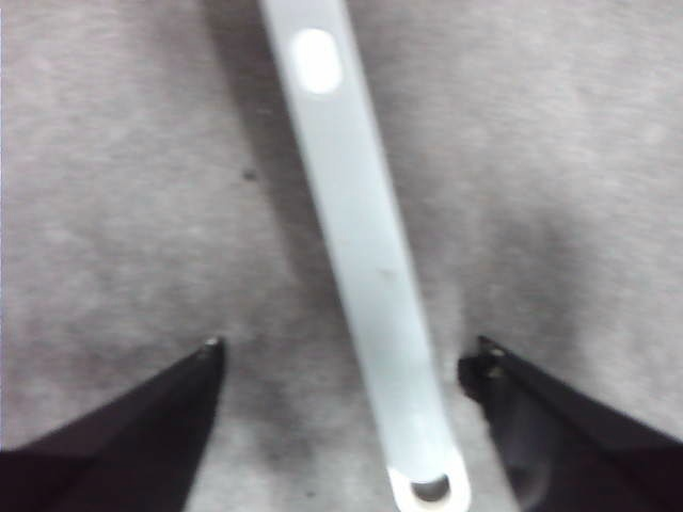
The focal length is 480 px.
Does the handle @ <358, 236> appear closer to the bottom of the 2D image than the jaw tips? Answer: no
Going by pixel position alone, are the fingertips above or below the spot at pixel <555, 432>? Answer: above
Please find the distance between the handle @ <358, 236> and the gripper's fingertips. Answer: 3.3 centimetres
